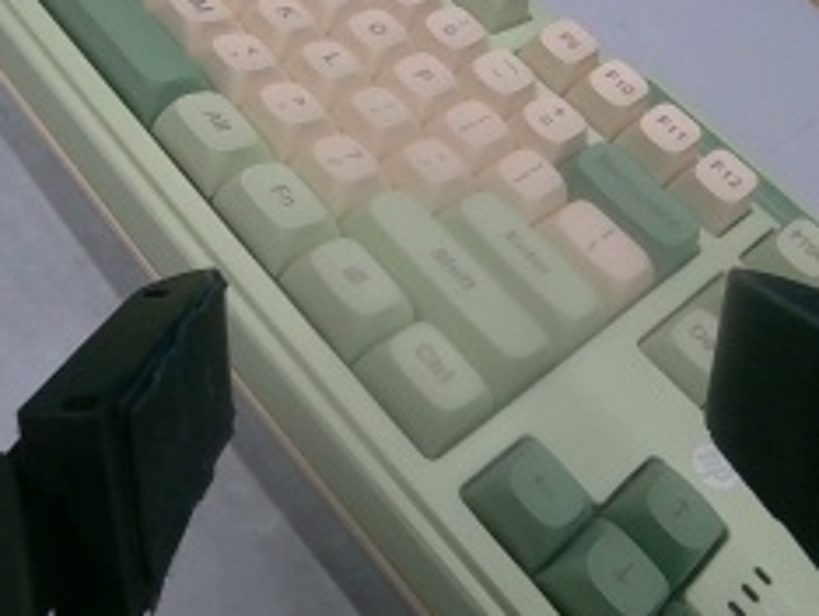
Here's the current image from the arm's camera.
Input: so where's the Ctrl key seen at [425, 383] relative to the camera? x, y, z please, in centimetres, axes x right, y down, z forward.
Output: (0.3, 1.6, 13.9)
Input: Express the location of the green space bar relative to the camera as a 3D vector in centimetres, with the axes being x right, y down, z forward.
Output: (-5.7, -5.0, 16.6)
